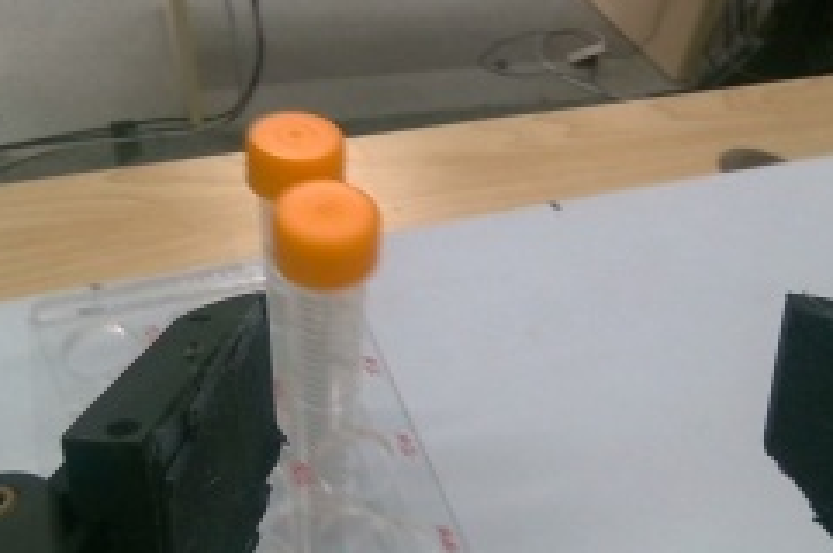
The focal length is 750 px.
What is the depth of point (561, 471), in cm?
25.1
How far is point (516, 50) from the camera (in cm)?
189.9
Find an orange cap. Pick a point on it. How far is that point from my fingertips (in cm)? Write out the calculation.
Where the fingertips would meet: at (513, 374), depth ≈ 11.2 cm
Orange cap: at (326, 212), depth ≈ 14.2 cm
Ahead = object depth - fingertip depth = 14.2 - 11.2 = 3.0 cm
Right of the fingertips ≈ -3.2 cm
Down from the fingertips ≈ -2.9 cm
Straight-line distance = √(ahead² + right² + down²) = √(3.0² + (-3.2)² + (-2.9)²) = 5.3 cm
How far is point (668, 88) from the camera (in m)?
1.83
